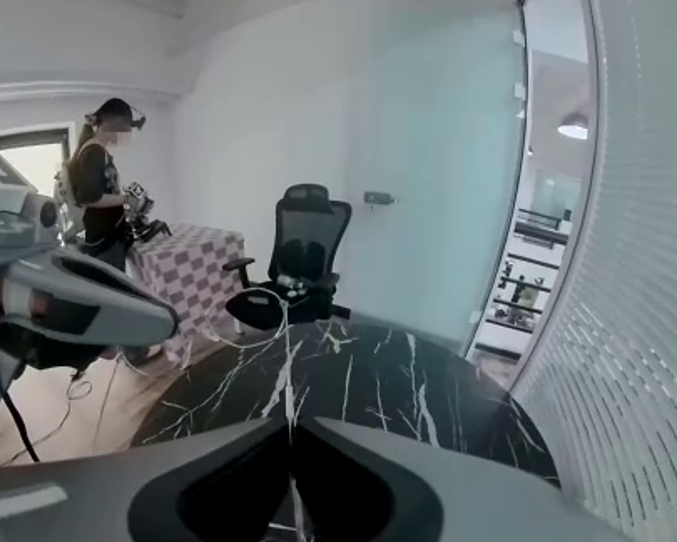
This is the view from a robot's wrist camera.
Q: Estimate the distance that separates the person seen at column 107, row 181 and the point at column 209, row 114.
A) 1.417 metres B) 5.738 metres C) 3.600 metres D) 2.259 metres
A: A) 1.417 metres
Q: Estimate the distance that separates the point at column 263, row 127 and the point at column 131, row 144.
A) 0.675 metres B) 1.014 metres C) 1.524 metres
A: C) 1.524 metres
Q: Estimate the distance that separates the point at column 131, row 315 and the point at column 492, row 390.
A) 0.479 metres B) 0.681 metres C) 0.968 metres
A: B) 0.681 metres
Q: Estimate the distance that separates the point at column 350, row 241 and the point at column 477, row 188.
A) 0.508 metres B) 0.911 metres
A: B) 0.911 metres
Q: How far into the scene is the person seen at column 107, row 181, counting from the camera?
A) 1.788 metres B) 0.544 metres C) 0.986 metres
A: C) 0.986 metres
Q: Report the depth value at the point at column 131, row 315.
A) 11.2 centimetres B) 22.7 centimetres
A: A) 11.2 centimetres
